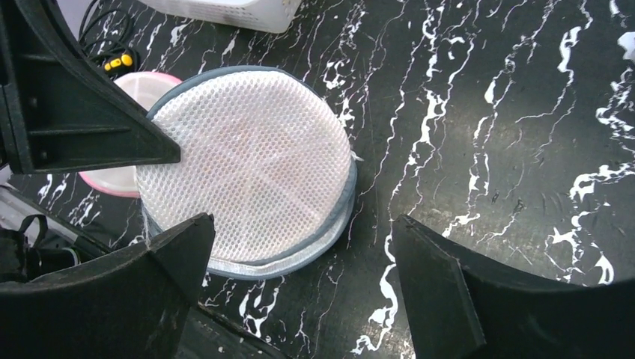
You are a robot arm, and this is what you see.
Could you work out the distance between the point at 496,123 and the point at 233,270?
A) 62.8 cm
B) 29.5 cm
C) 134.0 cm
=> B
which is deeper the point at 332,323 or the point at 233,270
A) the point at 233,270
B) the point at 332,323
=> B
From this vantage point, how far off is the point at 311,281?
A) 21.3 cm
B) 7.5 cm
C) 12.6 cm
D) 35.8 cm
=> D
closest to cam between the point at 496,123 and the point at 211,192?
A) the point at 211,192
B) the point at 496,123
=> A
Guess how far the point at 472,200 is from the lens.
A) 17.7 cm
B) 32.3 cm
=> B
Could you estimate how far the point at 495,147 is from the camera?
A) 32.8 cm
B) 98.6 cm
C) 56.8 cm
=> A
Length of the straight line joining the point at 472,200 and the point at 311,281?
A) 18.9 cm
B) 6.6 cm
C) 11.2 cm
=> A
